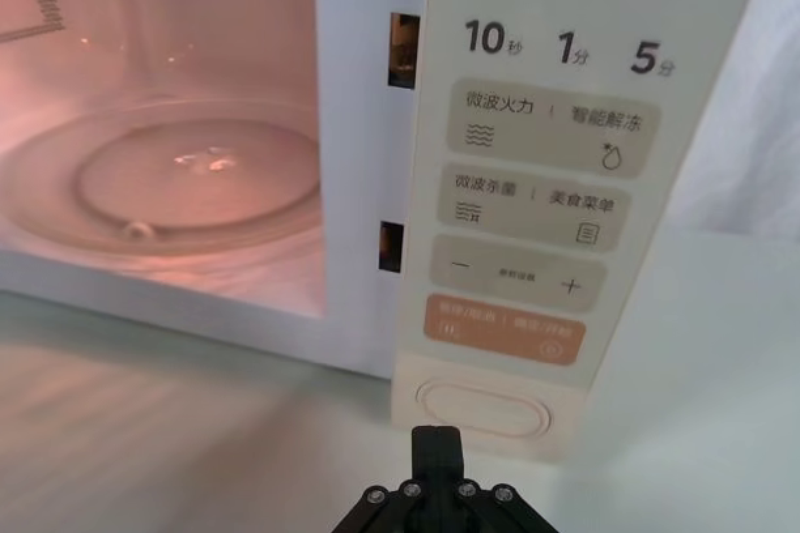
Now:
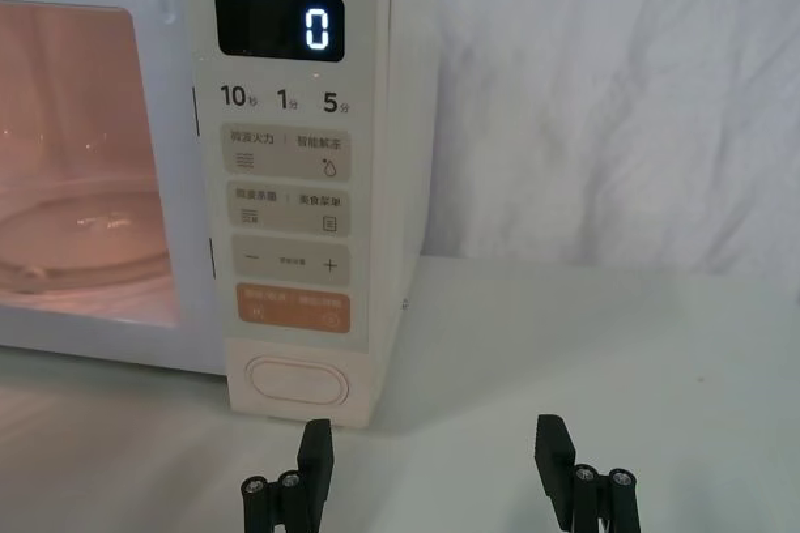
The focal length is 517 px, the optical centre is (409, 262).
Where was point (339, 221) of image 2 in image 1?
[603, 231]
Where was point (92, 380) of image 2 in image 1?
[214, 365]
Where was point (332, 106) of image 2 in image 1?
[646, 64]
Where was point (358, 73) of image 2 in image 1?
[713, 12]
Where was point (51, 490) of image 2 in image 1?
[194, 518]
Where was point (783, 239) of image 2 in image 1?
out of view
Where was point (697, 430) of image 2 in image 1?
out of view
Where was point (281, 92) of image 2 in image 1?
[566, 36]
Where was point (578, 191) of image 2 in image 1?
[748, 141]
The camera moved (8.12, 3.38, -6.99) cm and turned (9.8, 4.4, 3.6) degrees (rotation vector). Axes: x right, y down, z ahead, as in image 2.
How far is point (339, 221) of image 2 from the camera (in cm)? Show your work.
Match in image 1: (603, 231)
Lens distortion: small
With the camera's turn undone = (603, 231) rotated by (-9.8, -4.4, -3.6) degrees = (560, 309)
Disparity in x = 560 - 339 = 221 px
Pixels from centre = 560 - 409 = 151 px
Depth = (focal length · move right - pixels from centre · move ahead) / disparity = (517 · 8.12 - 151 · (-6.99)) / 221 = (4198.04 - (-1055.49)) / 221 = 5253.53 / 221 = 23.8 cm
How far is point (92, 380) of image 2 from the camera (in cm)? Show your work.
Match in image 1: (214, 365)
Lens distortion: small
With the camera's turn undone = (214, 365) rotated by (-9.8, -4.4, -3.6) degrees = (165, 481)
Disparity in y = 481 - 380 = 101 px
Pixels from centre = 481 - 262 = 219 px
Depth = (focal length · move down - pixels from centre · move ahead) / disparity = (517 · 3.38 - 219 · (-6.99)) / 101 = (1747.46 - (-1530.81)) / 101 = 3278.27 / 101 = 32.5 cm
